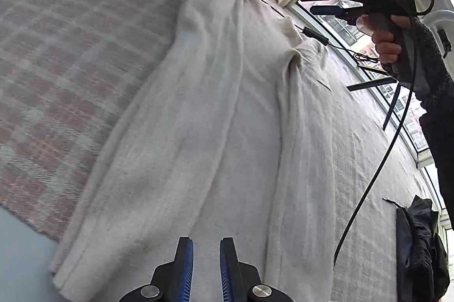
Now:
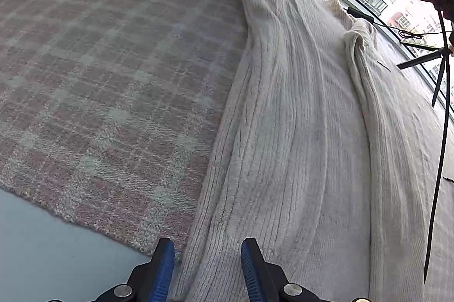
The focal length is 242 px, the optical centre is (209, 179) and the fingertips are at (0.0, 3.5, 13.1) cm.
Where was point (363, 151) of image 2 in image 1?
[271, 164]
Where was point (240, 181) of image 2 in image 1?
[117, 178]
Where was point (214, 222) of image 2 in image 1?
[89, 211]
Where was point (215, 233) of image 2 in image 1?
[88, 220]
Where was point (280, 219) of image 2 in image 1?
[152, 216]
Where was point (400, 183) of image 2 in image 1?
[311, 199]
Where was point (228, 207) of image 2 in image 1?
[102, 199]
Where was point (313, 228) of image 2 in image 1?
[187, 229]
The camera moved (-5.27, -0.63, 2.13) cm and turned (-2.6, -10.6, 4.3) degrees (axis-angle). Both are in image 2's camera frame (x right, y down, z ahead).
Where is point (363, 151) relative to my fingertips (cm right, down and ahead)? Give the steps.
Match in image 1: (271, 164)
Lens distortion: too large to triangulate
Estimated depth ≈ 20.4 cm
Right of the camera ≈ 15.3 cm
Down from the camera ≈ -2.8 cm
From the fingertips = (right, down, depth) - fingertips = (15.3, -2.8, 20.4) - (0.0, 3.5, 13.1) = (15.3, -6.3, 7.3) cm
Would the fingertips close on that exact spot? no
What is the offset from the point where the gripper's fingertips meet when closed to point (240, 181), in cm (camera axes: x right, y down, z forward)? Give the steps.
Match in image 1: (117, 178)
Lens distortion: small
Without the rotation = (117, 178) rotated by (2.6, 10.6, -4.3) degrees = (165, 172)
Disparity in x = 165 - 240 = -75 px
Pixels from centre = 165 - 209 = -44 px
Depth = (focal length · move right - pixels from centre · move ahead) / disparity = (242 · (-5.27) - (-44) · 2.13) / (-75) = (-1275.34 - (-93.72)) / (-75) = -1181.62 / (-75) = 15.8 cm
Right of the camera = (x - centre x) · depth / focal length = (240 - 209) · 15.8 / 242 = 2.0 cm
Down from the camera = (y - centre y) · depth / focal length = (181 - 179) · 15.8 / 242 = 0.1 cm
From the fingertips = (right, down, depth) - fingertips = (2.0, 0.1, 15.8) - (0.0, 3.5, 13.1) = (2.0, -3.4, 2.7) cm
Would the fingertips close on that exact spot? no
